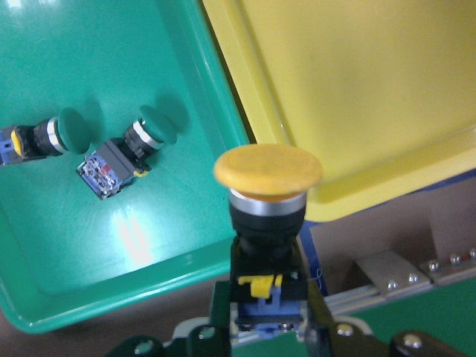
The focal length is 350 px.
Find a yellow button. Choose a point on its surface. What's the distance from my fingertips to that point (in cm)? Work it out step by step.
Where the fingertips would meet: at (264, 303), depth ≈ 16.0 cm
Yellow button: at (265, 171), depth ≈ 12.1 cm
Ahead = object depth − fingertip depth = 12.1 − 16.0 = -3.9 cm
Right of the fingertips ≈ -0.3 cm
Down from the fingertips ≈ -6.0 cm
Distance = √(ahead² + right² + down²) = √((-3.9)² + (-0.3)² + (-6.0)²) = 7.2 cm
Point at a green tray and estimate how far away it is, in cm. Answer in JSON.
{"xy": [82, 256], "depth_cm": 31.5}
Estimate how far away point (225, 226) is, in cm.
30.4
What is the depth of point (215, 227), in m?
0.305
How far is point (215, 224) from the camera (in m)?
0.304
